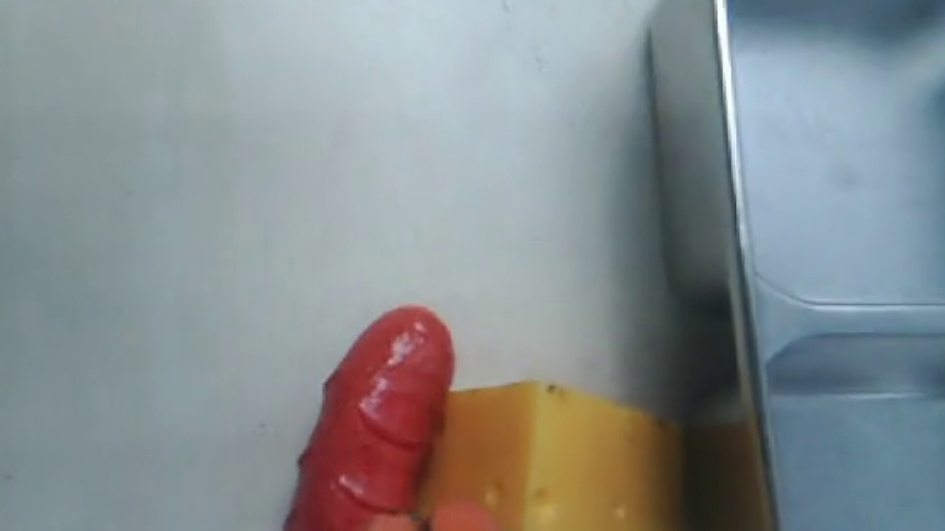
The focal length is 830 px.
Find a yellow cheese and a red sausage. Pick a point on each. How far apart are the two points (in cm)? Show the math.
Yellow cheese: pixel (572, 469), depth ≈ 18.1 cm
Red sausage: pixel (384, 397), depth ≈ 19.4 cm
Gap across the image ≈ 4.4 cm
Depth gap = 19.4 - 18.1 = 1.3 cm
Straight-line distance = √(gap across the image² + depth gap²) = √(4.4² + 1.3²) = 4.6 cm
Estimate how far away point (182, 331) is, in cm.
21.4
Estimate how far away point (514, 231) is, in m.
0.231
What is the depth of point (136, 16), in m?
0.229
